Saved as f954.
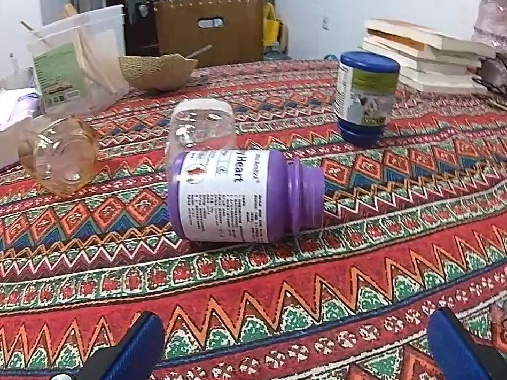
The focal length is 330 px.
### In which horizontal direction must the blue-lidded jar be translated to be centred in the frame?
left

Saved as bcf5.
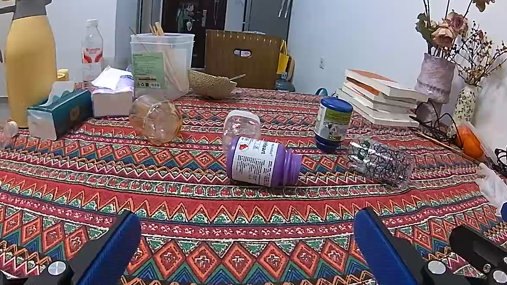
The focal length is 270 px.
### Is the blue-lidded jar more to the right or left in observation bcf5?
right

